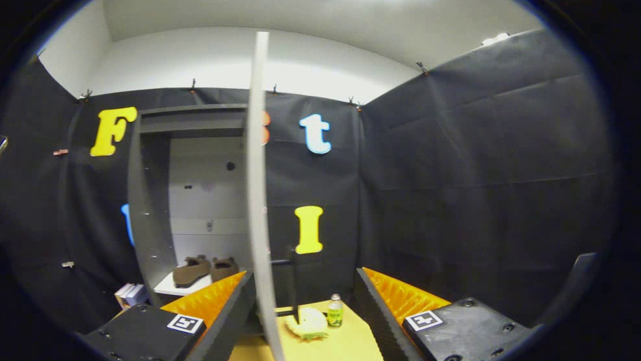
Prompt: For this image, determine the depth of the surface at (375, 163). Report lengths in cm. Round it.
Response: ~137 cm

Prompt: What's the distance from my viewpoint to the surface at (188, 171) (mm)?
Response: ~743 mm

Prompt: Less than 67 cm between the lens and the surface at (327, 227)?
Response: nope

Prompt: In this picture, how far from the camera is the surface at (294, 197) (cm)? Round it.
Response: ~127 cm

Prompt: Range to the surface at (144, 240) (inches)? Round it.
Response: ~18 in

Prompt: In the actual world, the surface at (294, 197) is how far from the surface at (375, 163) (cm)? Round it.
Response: ~59 cm

